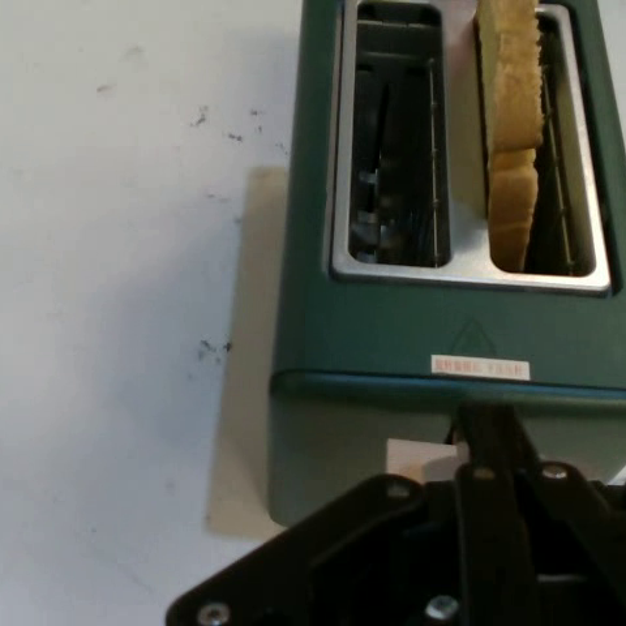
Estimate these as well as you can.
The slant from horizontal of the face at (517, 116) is 59 deg.
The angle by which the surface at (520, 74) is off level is 23 deg.
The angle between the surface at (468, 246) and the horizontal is 2 deg.
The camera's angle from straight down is 31 deg.
